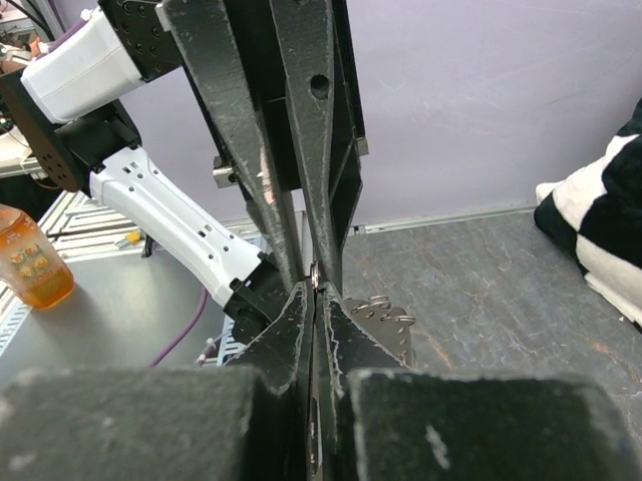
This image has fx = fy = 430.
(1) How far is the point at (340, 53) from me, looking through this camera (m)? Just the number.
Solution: 0.185
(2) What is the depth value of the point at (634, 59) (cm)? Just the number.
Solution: 62.8
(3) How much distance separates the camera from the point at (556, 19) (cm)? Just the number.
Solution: 59.5
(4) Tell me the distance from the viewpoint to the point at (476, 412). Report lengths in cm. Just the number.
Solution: 3.2
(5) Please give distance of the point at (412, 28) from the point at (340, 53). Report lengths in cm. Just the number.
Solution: 48.7
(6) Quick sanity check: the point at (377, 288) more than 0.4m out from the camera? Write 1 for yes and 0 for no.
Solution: 1
